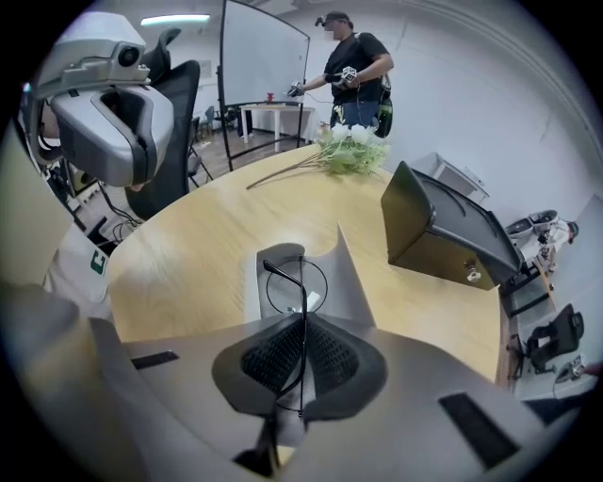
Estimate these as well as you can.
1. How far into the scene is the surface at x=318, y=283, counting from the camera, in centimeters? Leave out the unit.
14.6
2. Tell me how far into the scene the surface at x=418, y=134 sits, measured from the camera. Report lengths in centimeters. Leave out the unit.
152.0
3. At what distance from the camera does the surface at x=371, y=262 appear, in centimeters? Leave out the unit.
16.9
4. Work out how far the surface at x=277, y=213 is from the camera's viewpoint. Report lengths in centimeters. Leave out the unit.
20.9
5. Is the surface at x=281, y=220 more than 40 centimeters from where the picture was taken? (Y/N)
N.
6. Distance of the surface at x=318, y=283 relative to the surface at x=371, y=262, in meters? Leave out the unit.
0.075
